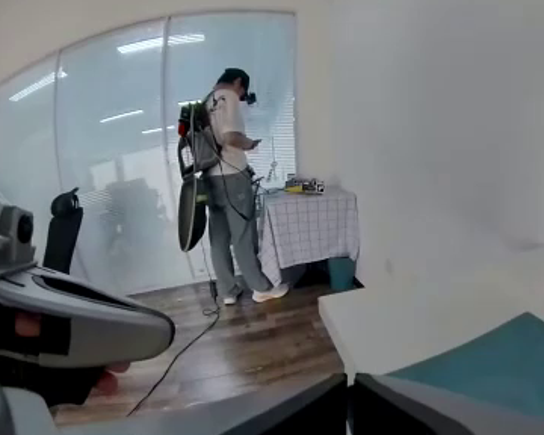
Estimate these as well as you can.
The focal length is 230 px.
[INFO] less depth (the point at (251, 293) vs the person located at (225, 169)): the person located at (225, 169)
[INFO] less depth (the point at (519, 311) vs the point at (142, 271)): the point at (519, 311)
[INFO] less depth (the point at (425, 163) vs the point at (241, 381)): the point at (425, 163)
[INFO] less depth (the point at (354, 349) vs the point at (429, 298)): the point at (354, 349)
